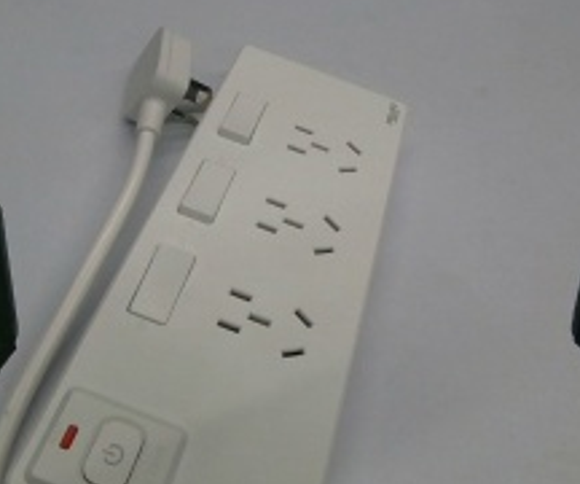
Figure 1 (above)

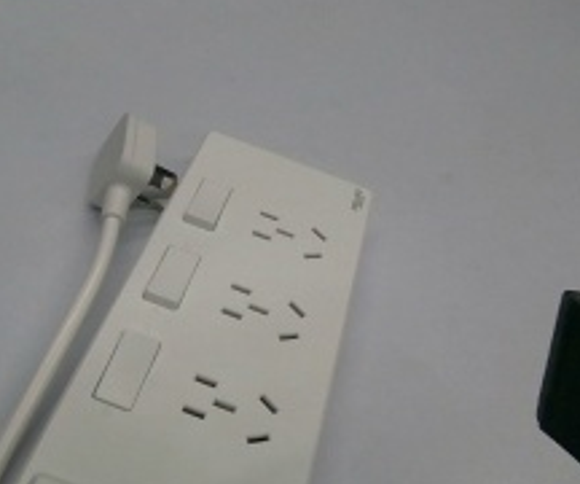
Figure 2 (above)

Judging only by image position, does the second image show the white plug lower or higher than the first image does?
lower
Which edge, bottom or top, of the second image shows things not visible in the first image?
top
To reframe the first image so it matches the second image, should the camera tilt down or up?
up
